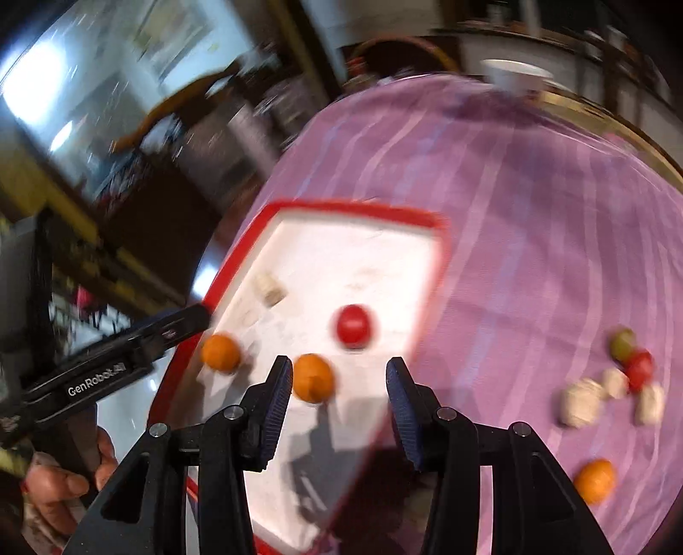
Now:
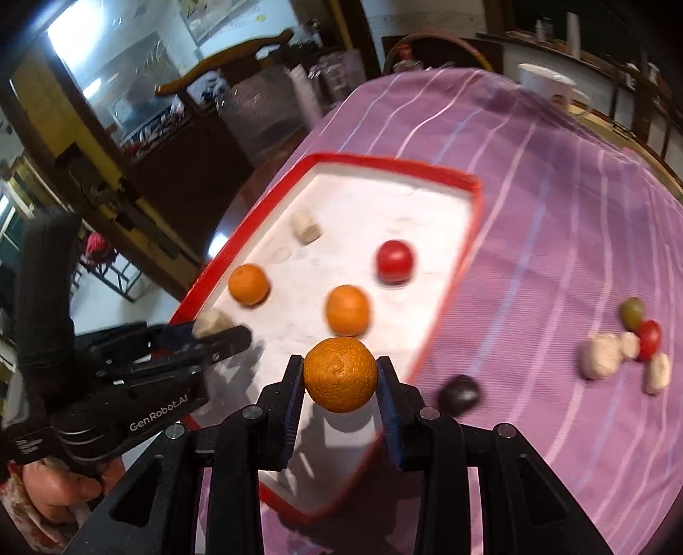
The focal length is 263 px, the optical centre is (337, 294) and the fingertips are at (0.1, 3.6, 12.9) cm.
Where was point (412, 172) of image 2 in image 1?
[372, 214]
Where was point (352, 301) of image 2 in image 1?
[315, 372]
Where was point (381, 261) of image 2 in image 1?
[340, 328]
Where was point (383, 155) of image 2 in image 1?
[340, 197]
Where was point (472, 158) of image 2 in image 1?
[435, 185]
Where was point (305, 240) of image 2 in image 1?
[271, 301]
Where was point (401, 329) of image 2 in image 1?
[364, 397]
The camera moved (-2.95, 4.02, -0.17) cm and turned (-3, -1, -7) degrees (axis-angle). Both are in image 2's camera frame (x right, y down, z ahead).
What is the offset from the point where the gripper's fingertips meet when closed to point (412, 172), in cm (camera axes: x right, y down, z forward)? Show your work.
In image 1: (372, 214)
Lens distortion: too large to triangulate
Depth ≈ 24.1 cm
Right of the camera ≈ 7.7 cm
Down from the camera ≈ -12.5 cm
Offset = (right, down, depth) - fingertips = (7.7, -12.5, 24.1) - (0.1, 3.6, 12.9) = (7.6, -16.1, 11.2) cm
If I closed now, would that point be between the fingertips? no
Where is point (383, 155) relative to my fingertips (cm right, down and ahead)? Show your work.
In image 1: (340, 197)
Lens distortion: too large to triangulate
Depth ≈ 27.7 cm
Right of the camera ≈ 5.5 cm
Down from the camera ≈ -16.5 cm
Offset = (right, down, depth) - fingertips = (5.5, -16.5, 27.7) - (0.1, 3.6, 12.9) = (5.4, -20.1, 14.8) cm
If I closed now, would that point be between the fingertips? no
